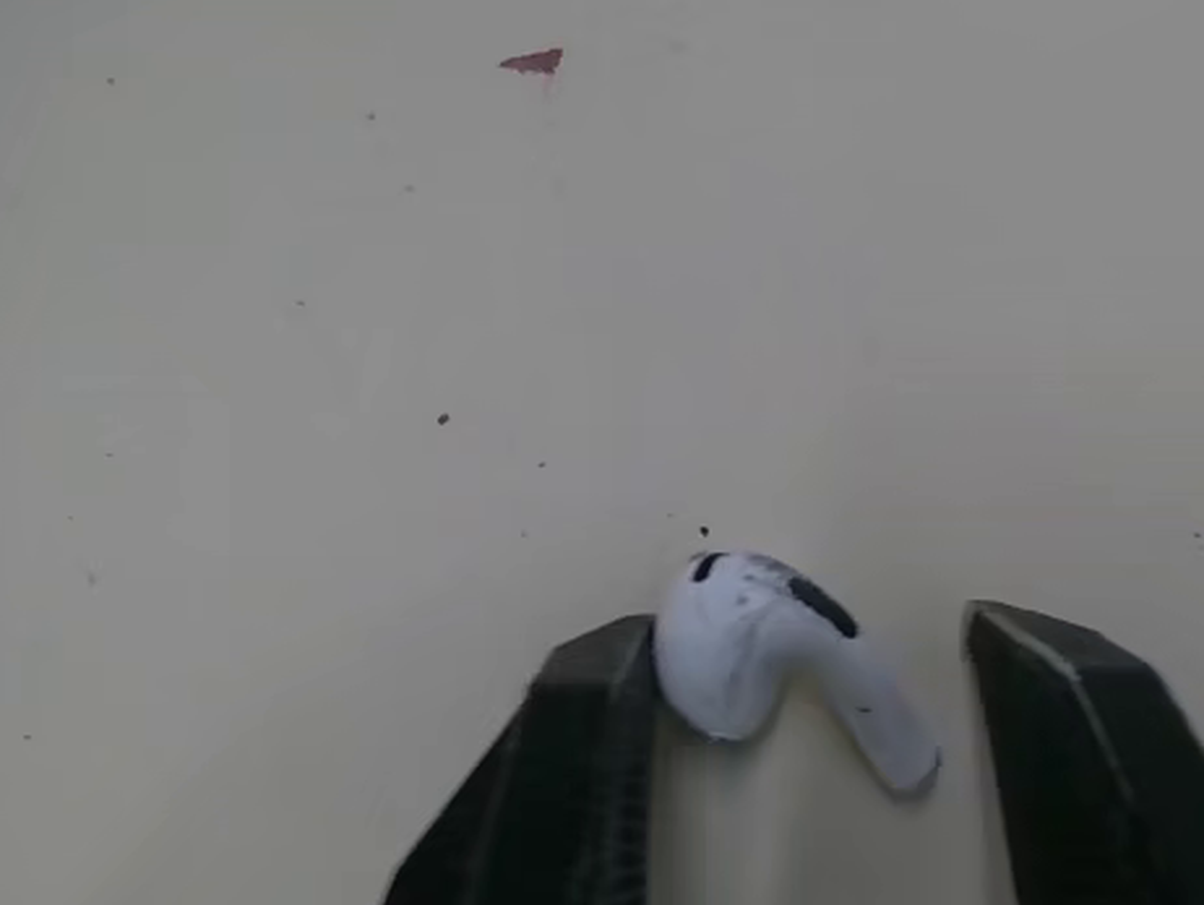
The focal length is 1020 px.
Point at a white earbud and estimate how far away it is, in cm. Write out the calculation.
Pixel: (744, 622)
Endpoints: (657, 621), (906, 698)
Span in the image = √((906 − 657)² + (698 − 621)²) = 261 px
Physical span ≈ 2.5 cm
Depth = focal length × physical span / span in the image = 1020 × 2.5 / 261 = 9.8 cm
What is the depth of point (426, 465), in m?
0.111
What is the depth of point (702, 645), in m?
0.090
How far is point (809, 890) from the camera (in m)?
0.097
